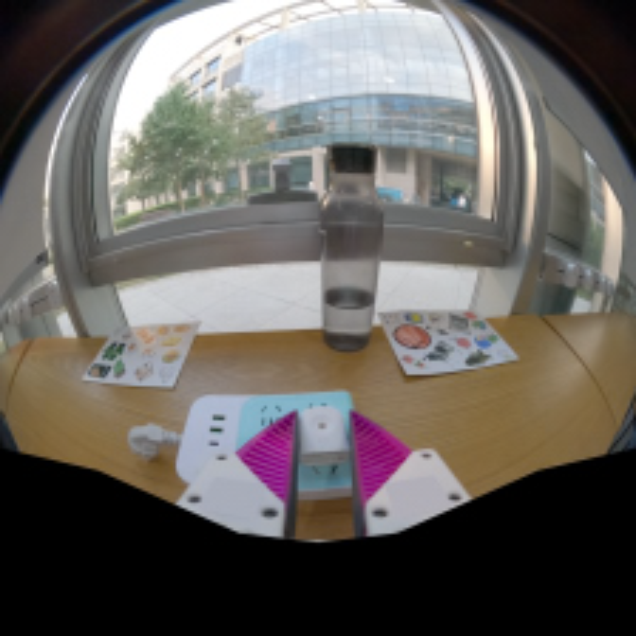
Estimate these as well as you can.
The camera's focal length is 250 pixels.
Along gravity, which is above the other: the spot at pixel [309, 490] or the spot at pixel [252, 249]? The spot at pixel [252, 249] is higher.
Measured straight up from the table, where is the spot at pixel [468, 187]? Its height is 23.4 centimetres.
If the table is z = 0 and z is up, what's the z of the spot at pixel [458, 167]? Its height is 27.1 centimetres.
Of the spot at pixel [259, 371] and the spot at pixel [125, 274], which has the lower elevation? It's the spot at pixel [259, 371].
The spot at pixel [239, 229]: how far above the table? It's 14.6 centimetres up.
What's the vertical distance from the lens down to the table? The camera is at 21.2 centimetres.
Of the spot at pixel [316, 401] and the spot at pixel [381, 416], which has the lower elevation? The spot at pixel [381, 416] is lower.
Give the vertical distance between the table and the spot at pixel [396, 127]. It's 32.6 centimetres up.
